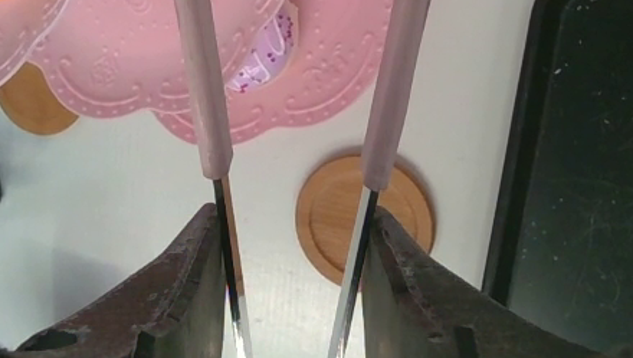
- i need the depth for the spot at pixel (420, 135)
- Looks like 37.4 cm.
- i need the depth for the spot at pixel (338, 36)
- Looks like 36.8 cm.
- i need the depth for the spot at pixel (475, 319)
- Looks like 8.4 cm.
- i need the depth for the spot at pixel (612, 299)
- Looks like 35.7 cm.
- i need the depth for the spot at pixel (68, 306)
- Looks like 49.8 cm.
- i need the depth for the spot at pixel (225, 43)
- Looks like 27.9 cm.
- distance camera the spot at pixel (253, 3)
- Looks like 27.0 cm.
